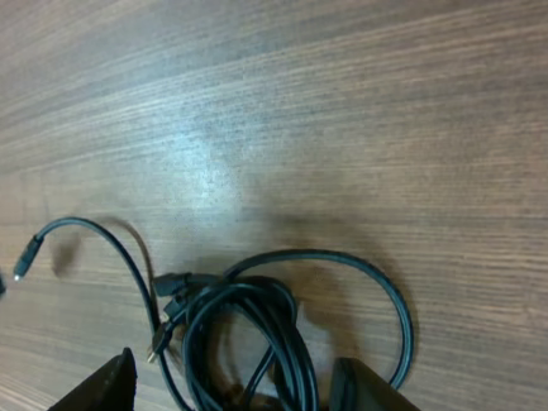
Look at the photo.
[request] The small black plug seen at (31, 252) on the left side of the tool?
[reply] yes
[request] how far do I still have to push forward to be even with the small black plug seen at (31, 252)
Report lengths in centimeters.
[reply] Roughly 26.5 centimeters.
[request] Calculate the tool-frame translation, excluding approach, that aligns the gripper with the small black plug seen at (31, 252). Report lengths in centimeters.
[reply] 19.6 centimeters left / 11.0 centimeters down.
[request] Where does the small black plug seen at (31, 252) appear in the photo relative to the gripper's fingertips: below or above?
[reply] Above.
